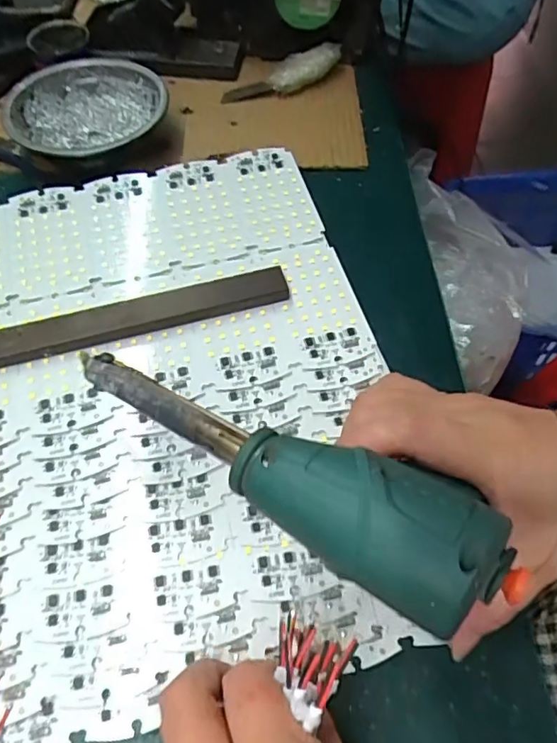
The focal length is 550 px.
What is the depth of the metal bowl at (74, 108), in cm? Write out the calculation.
Endpoints: (2, 124), (167, 90)
Real size ~ 13.7 cm
Size in the image = sqrt((167 - 2)**2 + (124 - 90)**2) = 168 px
Depth = focal length * real size / size in the image = 550 * 13.7 / 168 = 44.9 cm
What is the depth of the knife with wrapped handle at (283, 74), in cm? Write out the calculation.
Endpoints: (221, 102), (341, 46)
Real size ~ 12.0 cm
Size in the image = sqrt((341 - 221)**2 + (102 - 46)**2) = 132 px
Depth = focal length * real size / size in the image = 550 * 12.0 / 132 = 50.0 cm
